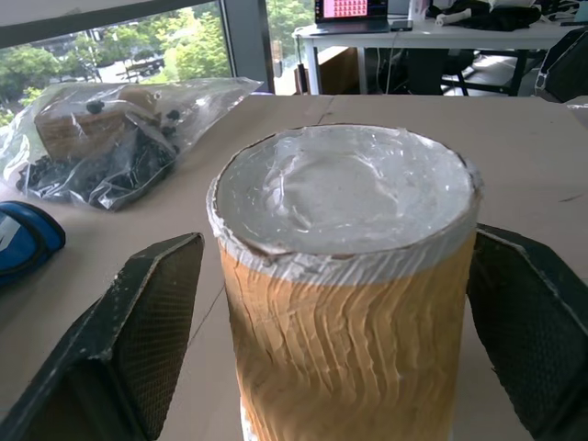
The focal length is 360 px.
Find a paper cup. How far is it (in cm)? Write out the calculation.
Pixel: (344, 224)
Edges: (226, 282), (465, 282)
Apparent size = 465 - 226 = 239 px
True size ≈ 4.6 cm
Distance = focal length * true size / apparent size = 360 * 4.6 / 239 = 6.9 cm
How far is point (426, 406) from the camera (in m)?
0.07
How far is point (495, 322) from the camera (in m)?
0.07
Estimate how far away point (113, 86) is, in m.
0.47
